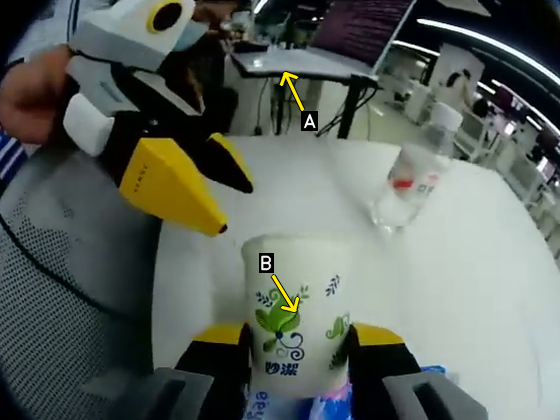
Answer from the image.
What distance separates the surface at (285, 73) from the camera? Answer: approx. 30.6 cm
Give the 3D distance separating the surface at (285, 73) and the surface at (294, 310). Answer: approx. 35.1 cm
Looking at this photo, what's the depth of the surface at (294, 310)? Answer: approx. 8.3 cm
